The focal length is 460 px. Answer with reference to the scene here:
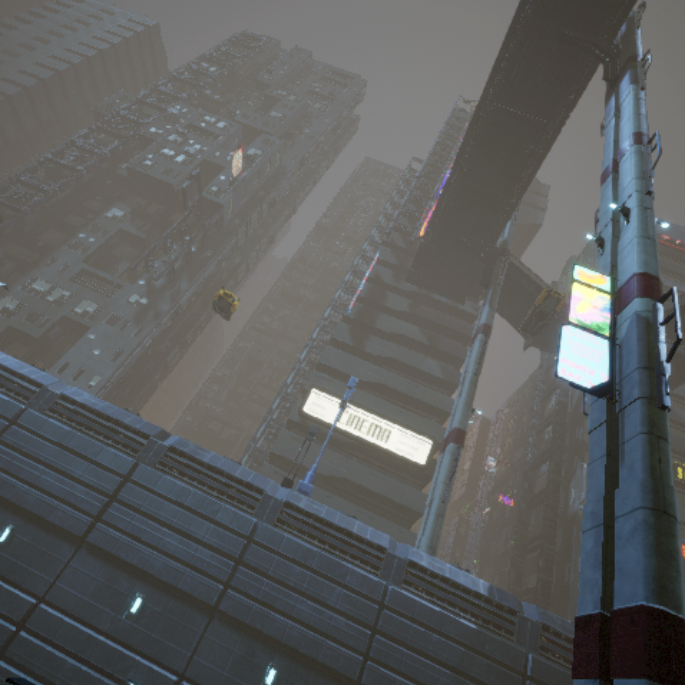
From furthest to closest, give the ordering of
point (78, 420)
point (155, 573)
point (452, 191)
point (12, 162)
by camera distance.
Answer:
1. point (12, 162)
2. point (452, 191)
3. point (78, 420)
4. point (155, 573)

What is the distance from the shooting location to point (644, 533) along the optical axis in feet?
28.4

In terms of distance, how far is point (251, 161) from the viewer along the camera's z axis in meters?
53.8

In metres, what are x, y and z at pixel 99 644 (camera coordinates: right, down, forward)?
(-8.74, 10.83, 16.05)

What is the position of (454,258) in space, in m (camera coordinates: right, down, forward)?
(10.08, -7.58, 41.88)

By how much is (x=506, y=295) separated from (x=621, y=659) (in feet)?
121

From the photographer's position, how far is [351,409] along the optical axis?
3600 cm

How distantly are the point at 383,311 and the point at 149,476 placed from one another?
29.5 metres

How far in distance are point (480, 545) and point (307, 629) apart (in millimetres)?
36514

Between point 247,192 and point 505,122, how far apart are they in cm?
3063

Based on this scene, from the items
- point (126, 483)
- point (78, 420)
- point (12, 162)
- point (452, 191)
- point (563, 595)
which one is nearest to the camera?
point (126, 483)

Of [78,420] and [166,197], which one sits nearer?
[78,420]

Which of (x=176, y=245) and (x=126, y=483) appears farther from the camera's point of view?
(x=176, y=245)

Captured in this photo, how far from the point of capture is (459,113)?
70.5 meters

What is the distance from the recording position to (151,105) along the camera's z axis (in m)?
58.3

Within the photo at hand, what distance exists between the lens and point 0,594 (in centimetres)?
1634

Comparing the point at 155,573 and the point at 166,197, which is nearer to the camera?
the point at 155,573

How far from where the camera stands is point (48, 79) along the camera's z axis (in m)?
62.5

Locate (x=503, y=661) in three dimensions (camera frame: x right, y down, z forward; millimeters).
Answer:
(6285, 12487, 18178)

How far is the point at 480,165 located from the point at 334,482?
2621 cm

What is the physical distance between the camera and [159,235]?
5022 cm

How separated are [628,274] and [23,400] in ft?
82.3

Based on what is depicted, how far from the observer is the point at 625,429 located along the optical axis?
10.7 meters
